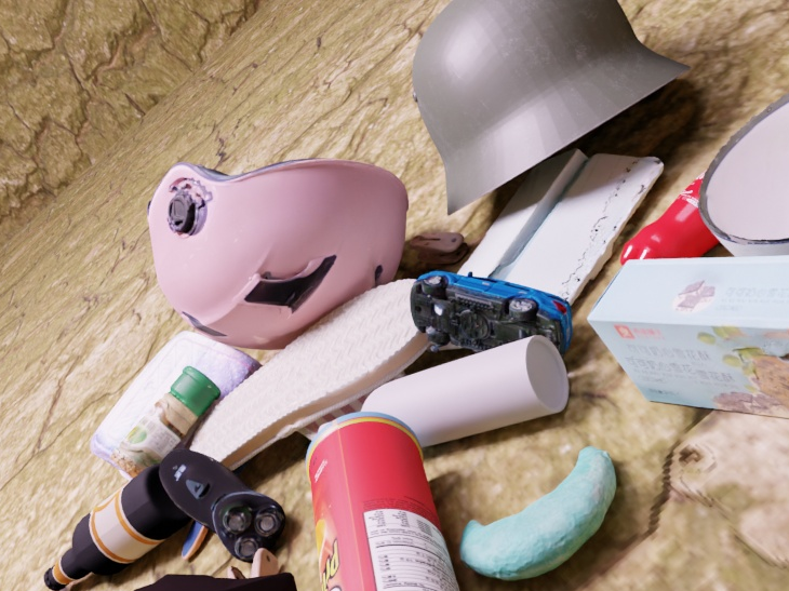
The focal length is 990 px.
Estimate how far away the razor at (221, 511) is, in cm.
78.6
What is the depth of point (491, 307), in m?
0.674
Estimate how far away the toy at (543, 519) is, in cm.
56.8
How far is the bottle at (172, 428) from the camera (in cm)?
88.8
